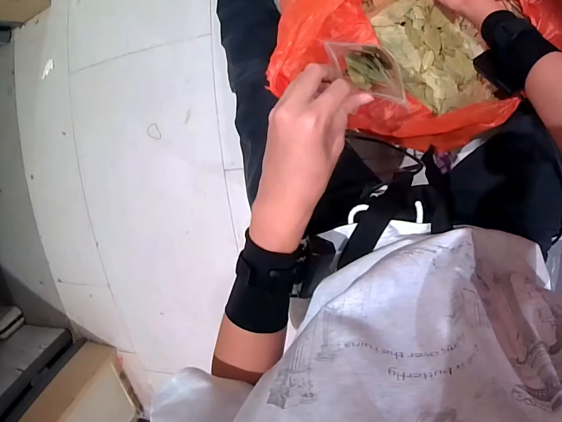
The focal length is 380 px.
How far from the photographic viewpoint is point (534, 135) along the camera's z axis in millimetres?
428

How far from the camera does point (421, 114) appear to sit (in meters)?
0.545

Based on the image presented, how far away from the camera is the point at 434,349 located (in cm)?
28.3

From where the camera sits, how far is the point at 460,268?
326 millimetres

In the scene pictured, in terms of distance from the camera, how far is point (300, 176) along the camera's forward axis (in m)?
0.335

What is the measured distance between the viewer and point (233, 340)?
401 mm

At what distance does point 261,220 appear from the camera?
1.206 ft

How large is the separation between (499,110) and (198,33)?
35.15 inches

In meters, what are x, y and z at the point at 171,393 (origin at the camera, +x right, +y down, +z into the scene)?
(-0.129, 0.192, 0.370)

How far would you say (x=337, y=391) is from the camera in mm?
260

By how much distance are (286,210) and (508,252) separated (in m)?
0.250

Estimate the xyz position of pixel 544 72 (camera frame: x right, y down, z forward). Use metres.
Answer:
(0.263, -0.144, 0.305)

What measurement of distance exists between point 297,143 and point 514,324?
234mm

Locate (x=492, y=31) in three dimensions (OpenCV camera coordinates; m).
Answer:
(0.237, -0.214, 0.363)

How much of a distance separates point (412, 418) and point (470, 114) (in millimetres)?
405

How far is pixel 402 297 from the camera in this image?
1.105 feet

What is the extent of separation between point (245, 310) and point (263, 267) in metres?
0.055
